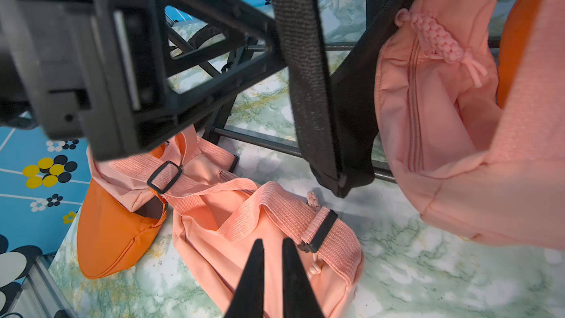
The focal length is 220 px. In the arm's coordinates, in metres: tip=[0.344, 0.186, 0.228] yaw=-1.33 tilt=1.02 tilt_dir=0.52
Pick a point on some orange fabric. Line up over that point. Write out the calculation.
Orange fabric: at (520, 19)
Spot straight below the gripper: (326, 253)
Gap right in the image ≈ 0.193 m
Gap up in the image ≈ 0.167 m
Image right, in the arm's axes = (cos(yaw), sin(yaw)) = (cos(-1.33), sin(-1.33)) = (0.238, -0.971)
Image up, in the arm's axes = (-sin(yaw), cos(yaw)) = (0.971, 0.238)
Move = gap right * image right + gap up * image up = 0.193 * (0.238, -0.971) + 0.167 * (0.971, 0.238) = (0.208, -0.148) m
Target = tip + move = (0.344, 0.186) + (0.208, -0.148) = (0.552, 0.038) m
Distance to move = sqrt(0.208^2 + (-0.148)^2) = 0.255 m
Lined up to begin with (within 0.02 m)? 0.255 >= 0.02, so no
